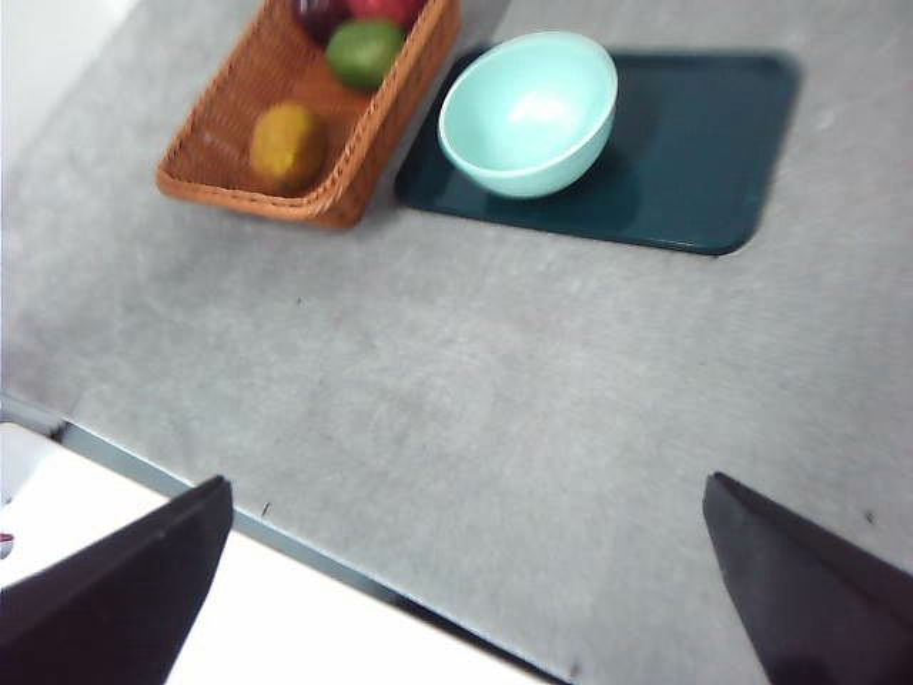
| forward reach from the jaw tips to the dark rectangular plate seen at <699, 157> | 33.5 cm |
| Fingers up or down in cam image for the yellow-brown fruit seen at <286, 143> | Up |
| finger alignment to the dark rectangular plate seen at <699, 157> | 15.2 cm to the right; 3.1 cm up |
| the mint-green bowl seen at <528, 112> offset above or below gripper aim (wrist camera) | 5.7 cm up |
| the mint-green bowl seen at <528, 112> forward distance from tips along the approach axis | 40.4 cm |
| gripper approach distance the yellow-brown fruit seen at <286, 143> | 41.9 cm |
